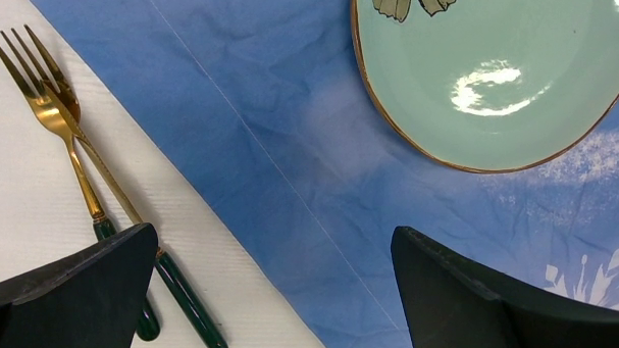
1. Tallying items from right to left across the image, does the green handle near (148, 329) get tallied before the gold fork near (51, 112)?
yes
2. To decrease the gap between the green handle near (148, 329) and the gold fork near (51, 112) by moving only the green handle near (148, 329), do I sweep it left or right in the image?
left
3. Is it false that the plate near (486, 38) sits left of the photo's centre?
yes
